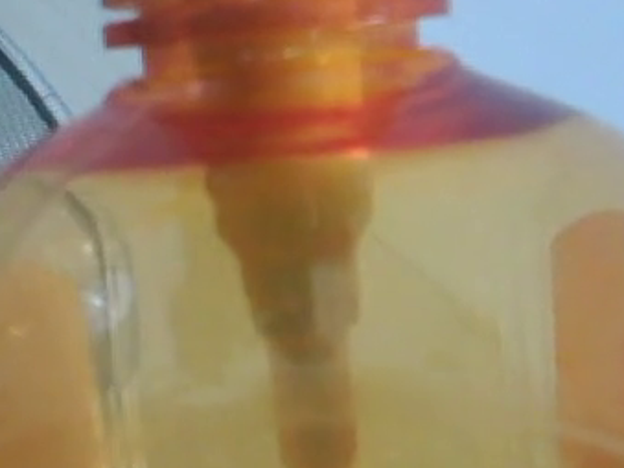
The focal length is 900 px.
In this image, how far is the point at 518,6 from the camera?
44.0cm

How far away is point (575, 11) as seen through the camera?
0.43 m

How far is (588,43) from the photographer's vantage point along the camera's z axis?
435mm

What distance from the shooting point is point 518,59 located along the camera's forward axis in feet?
1.47
